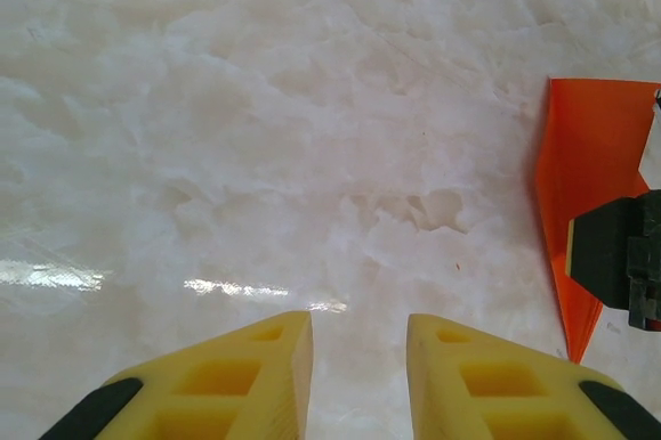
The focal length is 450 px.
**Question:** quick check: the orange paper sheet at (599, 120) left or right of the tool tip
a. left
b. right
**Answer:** b

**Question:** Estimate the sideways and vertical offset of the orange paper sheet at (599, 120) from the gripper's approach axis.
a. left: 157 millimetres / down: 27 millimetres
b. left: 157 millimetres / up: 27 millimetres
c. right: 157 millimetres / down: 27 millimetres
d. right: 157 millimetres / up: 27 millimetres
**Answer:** c

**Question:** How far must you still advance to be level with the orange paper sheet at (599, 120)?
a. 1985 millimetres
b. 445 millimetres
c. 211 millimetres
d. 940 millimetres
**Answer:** c

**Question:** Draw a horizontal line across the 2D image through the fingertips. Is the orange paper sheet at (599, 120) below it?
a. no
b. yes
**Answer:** a

